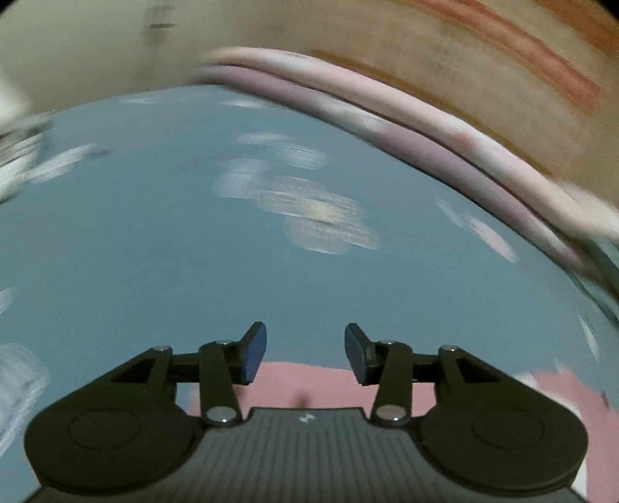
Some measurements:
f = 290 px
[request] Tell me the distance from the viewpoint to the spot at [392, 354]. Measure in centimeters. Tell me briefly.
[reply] The camera is separated from the spot at [392, 354] by 9.4 cm.
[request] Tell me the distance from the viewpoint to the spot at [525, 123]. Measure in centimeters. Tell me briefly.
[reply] The camera is separated from the spot at [525, 123] by 154.1 cm.
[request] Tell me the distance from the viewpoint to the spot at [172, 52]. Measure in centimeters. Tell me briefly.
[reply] The camera is separated from the spot at [172, 52] by 114.2 cm.
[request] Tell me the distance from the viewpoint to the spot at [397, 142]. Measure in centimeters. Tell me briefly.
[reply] The camera is separated from the spot at [397, 142] by 79.9 cm.
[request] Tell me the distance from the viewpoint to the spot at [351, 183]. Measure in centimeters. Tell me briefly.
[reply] The camera is separated from the spot at [351, 183] by 52.6 cm.
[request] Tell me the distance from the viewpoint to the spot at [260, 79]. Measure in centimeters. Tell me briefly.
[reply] The camera is separated from the spot at [260, 79] by 87.5 cm.
